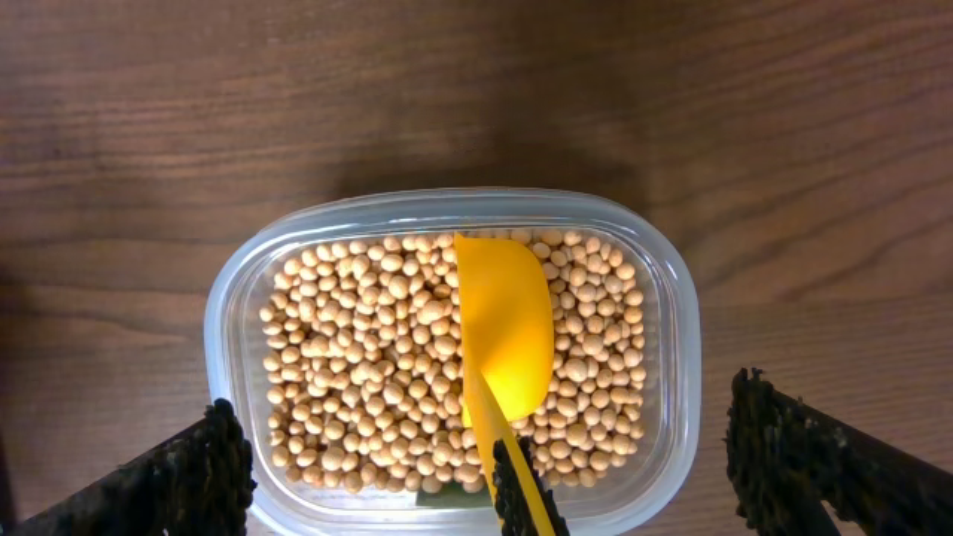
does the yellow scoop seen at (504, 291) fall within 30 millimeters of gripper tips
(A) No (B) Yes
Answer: (A) No
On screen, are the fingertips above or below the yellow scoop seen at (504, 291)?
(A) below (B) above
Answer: (A) below
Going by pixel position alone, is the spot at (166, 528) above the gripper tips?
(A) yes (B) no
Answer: (B) no
